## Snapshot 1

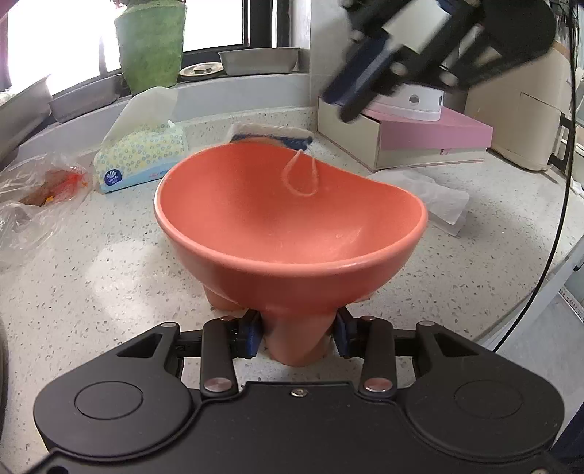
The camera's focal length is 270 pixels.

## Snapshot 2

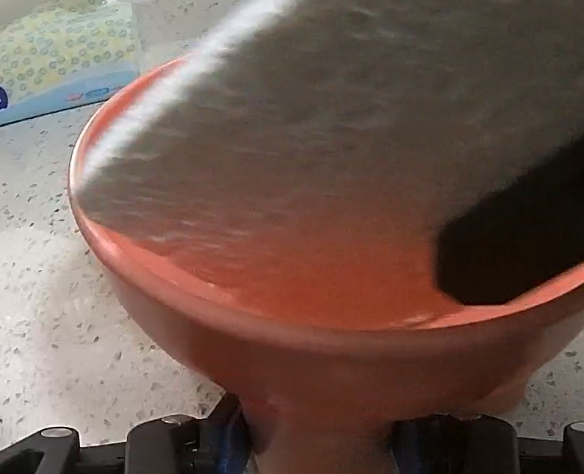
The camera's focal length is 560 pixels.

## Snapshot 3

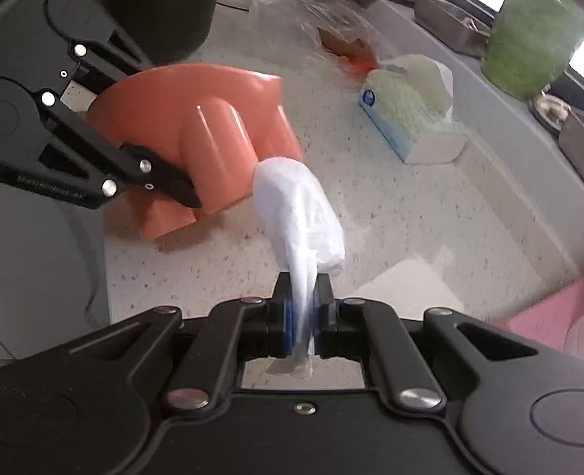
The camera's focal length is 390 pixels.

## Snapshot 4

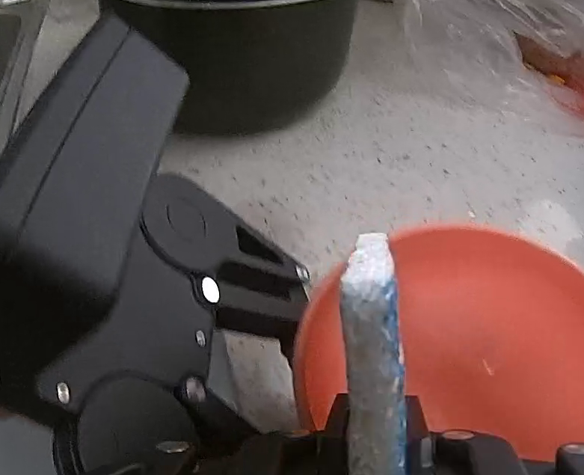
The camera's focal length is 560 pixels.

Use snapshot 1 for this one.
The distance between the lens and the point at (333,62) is 15.3 inches.
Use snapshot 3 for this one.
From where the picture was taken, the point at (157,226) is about 9.0 inches away.
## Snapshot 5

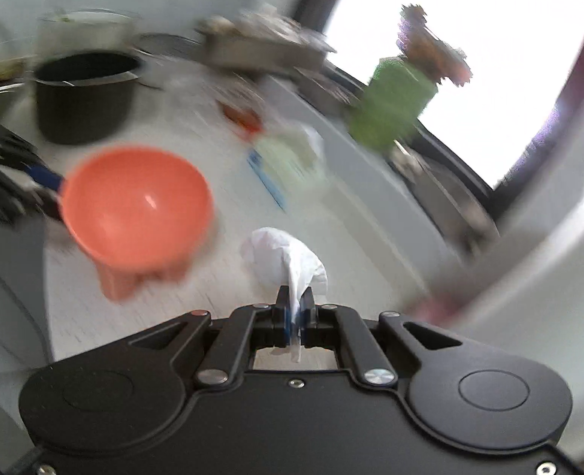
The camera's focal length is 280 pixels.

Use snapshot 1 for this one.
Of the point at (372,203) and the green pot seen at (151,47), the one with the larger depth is the green pot seen at (151,47).
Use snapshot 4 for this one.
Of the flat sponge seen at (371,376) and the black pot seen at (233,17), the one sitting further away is the black pot.
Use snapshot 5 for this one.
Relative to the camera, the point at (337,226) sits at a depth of 16.8 inches.
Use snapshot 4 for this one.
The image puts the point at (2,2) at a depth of 22.2 inches.
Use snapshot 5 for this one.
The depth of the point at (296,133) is 14.5 inches.
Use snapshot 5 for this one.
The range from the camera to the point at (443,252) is 12.5 inches.
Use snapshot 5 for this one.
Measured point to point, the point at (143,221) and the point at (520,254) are 14.4 inches apart.
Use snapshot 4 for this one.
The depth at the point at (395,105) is 17.2 inches.
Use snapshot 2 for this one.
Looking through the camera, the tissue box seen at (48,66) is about 12.6 inches away.
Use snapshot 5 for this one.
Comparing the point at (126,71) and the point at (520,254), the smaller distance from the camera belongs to the point at (520,254).
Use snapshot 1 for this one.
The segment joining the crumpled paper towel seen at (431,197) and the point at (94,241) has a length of 14.2 inches.
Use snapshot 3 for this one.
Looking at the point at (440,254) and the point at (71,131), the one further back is the point at (440,254).
